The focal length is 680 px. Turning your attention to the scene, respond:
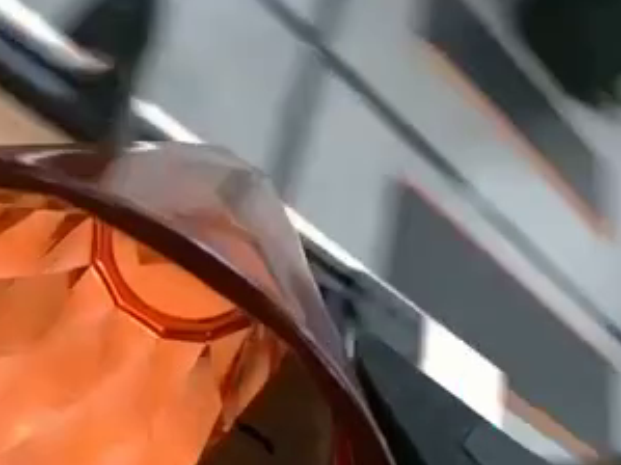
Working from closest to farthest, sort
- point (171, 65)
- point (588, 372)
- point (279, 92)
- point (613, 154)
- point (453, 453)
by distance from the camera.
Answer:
point (453, 453)
point (171, 65)
point (279, 92)
point (588, 372)
point (613, 154)

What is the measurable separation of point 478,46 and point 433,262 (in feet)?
3.548

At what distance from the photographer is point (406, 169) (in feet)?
6.772

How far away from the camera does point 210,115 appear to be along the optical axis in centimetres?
154.6

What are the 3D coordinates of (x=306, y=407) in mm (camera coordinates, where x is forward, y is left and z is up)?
(78, 1, -20)

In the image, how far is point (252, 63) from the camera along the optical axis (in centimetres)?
170.5

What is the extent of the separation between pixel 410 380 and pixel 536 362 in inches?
92.82

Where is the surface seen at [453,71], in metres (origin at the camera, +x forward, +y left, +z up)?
(2.469, -0.510, 0.576)

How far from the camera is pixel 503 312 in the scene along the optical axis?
7.312 ft

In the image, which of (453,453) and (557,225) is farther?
(557,225)

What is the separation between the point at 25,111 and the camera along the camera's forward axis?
0.266m

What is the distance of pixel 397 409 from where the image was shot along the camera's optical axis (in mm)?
78

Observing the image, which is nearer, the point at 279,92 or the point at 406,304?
the point at 406,304

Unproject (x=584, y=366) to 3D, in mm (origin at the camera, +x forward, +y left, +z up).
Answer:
(2522, -1004, -495)

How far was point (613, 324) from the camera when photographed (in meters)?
2.827

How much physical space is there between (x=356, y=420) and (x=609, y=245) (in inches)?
127.19

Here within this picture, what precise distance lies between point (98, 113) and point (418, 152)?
6.362 ft

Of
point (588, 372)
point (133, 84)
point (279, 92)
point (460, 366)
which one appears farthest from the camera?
point (588, 372)

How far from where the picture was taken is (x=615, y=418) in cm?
257.5

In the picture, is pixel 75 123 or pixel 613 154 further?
pixel 613 154

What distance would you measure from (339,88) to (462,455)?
1.926 m

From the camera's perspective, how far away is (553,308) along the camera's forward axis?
8.154 ft

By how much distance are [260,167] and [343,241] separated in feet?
1.007
